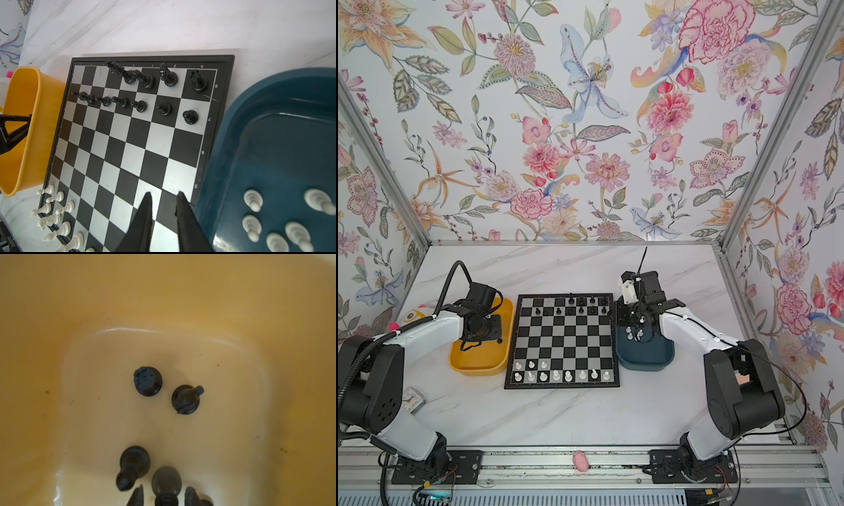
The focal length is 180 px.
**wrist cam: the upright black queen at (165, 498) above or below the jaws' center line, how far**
Move 0.1 centimetres up.

